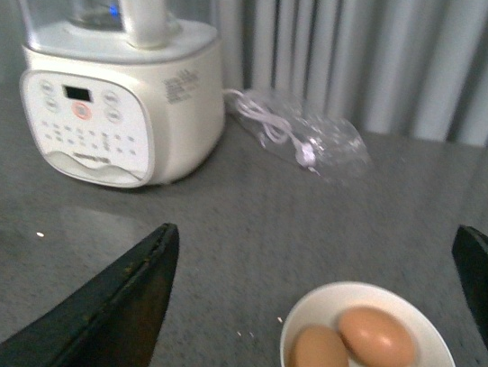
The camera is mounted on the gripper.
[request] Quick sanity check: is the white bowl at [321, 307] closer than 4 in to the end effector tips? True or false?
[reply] False.
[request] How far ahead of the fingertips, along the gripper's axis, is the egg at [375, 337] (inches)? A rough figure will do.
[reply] 3
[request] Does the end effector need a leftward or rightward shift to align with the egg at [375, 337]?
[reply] right
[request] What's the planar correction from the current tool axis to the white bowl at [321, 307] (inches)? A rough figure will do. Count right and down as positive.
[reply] [1, 7]
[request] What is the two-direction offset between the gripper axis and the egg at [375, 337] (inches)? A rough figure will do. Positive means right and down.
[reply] [2, 7]
